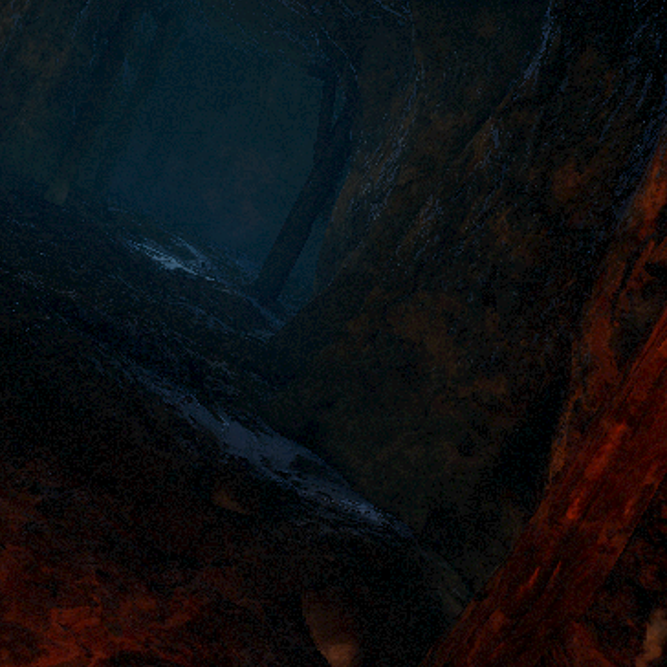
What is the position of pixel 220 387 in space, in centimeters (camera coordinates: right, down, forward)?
(-108, 50, 541)

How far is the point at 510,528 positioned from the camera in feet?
11.9

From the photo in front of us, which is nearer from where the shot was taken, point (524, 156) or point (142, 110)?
point (524, 156)

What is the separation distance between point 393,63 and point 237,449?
6.41m

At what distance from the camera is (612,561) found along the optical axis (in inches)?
75.7

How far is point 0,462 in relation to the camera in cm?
287

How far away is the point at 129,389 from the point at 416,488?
7.05 ft

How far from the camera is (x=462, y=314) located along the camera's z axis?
4589mm

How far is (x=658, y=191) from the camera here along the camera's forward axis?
287 cm

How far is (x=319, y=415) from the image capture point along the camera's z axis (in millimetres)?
5159

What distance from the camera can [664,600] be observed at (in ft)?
8.17

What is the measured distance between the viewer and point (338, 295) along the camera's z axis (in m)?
6.78

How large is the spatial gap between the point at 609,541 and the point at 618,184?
2265mm

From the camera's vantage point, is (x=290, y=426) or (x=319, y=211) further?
(x=319, y=211)

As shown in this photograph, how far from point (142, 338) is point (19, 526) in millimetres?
2982

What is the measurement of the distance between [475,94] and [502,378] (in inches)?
141

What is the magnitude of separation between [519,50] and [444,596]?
16.2 ft

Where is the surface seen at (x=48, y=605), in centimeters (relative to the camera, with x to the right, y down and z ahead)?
(-108, 103, 213)

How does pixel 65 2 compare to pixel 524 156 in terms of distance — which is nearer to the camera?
pixel 524 156

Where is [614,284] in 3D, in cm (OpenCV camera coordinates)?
(130, -24, 299)

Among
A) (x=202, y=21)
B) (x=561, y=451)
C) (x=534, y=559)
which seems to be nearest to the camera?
(x=534, y=559)

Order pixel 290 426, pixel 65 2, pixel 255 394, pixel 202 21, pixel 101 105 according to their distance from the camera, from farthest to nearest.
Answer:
pixel 202 21
pixel 101 105
pixel 65 2
pixel 255 394
pixel 290 426

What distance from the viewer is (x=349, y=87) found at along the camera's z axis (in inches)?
379
